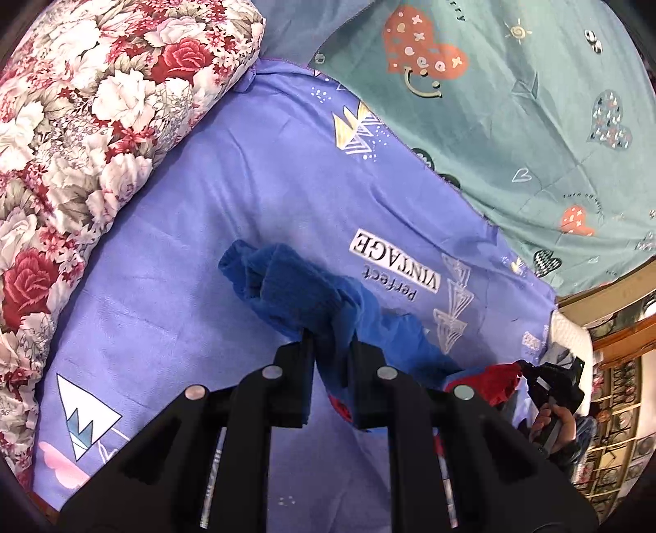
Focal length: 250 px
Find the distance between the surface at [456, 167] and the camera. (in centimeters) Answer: 46.1 cm
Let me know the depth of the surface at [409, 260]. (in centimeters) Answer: 37.6 cm
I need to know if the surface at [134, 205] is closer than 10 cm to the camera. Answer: nope
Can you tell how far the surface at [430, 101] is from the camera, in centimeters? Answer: 36.6 cm
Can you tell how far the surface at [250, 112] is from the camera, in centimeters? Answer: 33.0 cm
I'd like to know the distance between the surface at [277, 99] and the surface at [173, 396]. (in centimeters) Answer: 43.4 cm
